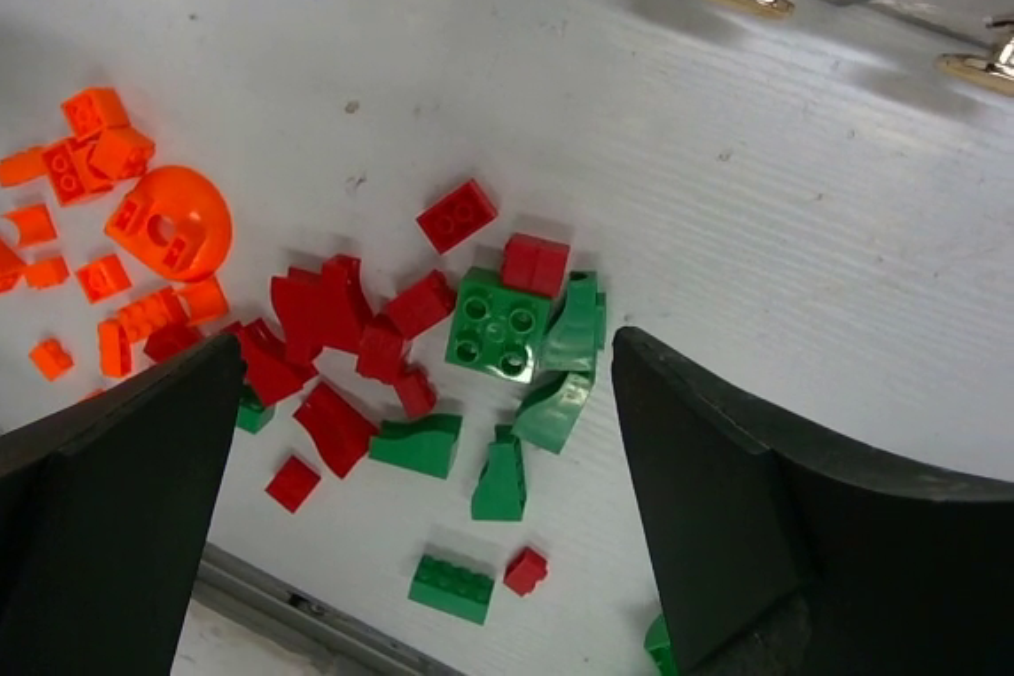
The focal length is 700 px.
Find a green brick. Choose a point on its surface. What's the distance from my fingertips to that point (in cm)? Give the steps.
Where the fingertips would meet: at (425, 346), depth ≈ 14.9 cm
Green brick: at (500, 322), depth ≈ 24.0 cm
Forward = object depth - fingertip depth = 24.0 - 14.9 = 9.1 cm
Right of the fingertips ≈ 2.2 cm
Down from the fingertips ≈ 0.4 cm
Distance = √(forward² + right² + down²) = √(9.1² + 2.2² + 0.4²) = 9.4 cm
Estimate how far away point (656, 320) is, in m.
0.25
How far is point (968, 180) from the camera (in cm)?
21.4
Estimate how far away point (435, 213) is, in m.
0.25
